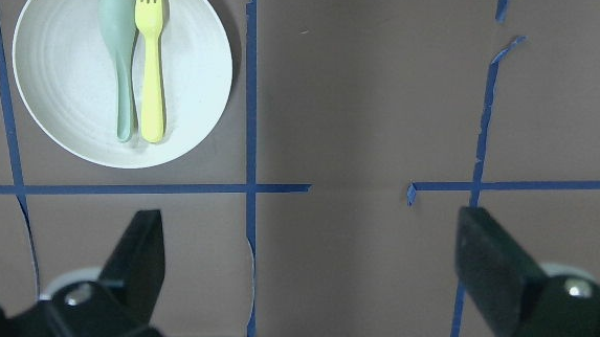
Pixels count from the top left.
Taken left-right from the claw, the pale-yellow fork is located 133mm to the left.
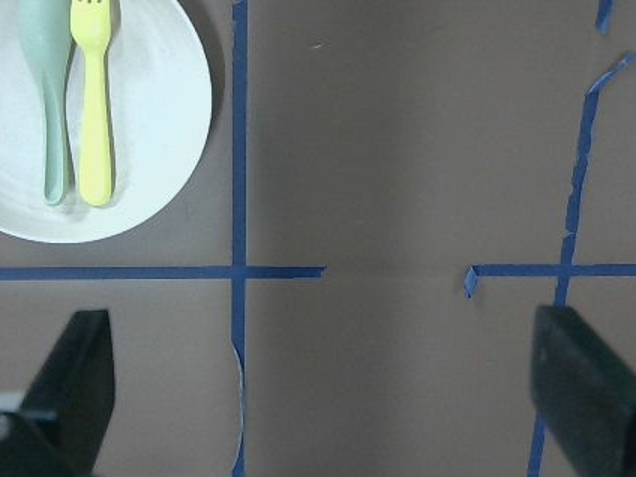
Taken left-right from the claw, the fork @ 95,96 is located 132mm to the left.
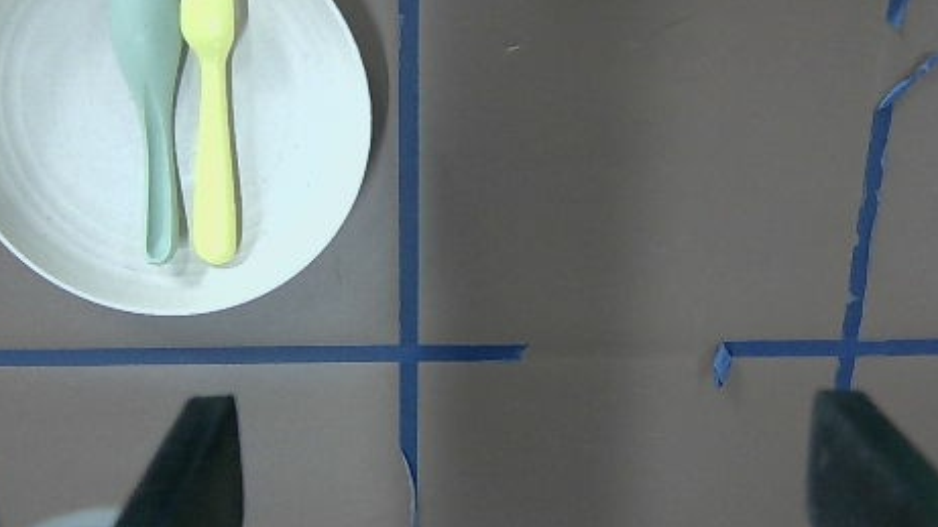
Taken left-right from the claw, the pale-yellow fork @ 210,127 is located 136mm to the left.
